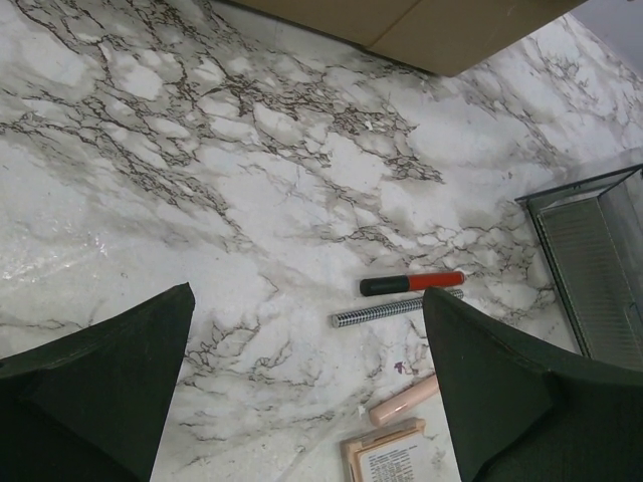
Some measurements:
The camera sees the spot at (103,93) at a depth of 228 millimeters.
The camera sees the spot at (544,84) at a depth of 480 millimeters.
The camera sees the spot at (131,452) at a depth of 102 millimeters.
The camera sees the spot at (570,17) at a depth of 546 millimeters.
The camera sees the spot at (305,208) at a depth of 285 millimeters.
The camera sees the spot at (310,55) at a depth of 307 millimeters.
